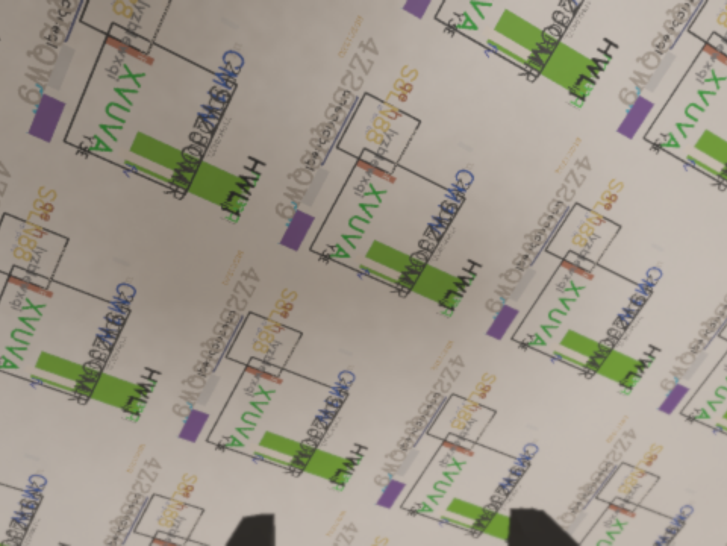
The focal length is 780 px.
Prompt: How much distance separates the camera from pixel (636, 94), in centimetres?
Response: around 16.3 cm

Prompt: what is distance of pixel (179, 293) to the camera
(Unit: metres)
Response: around 0.165 m

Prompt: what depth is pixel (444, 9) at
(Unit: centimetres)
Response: around 15.0 cm

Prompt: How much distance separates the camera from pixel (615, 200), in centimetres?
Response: around 17.2 cm

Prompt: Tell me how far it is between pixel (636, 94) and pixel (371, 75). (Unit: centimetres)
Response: around 5.6 cm

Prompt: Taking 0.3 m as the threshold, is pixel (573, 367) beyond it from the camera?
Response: no

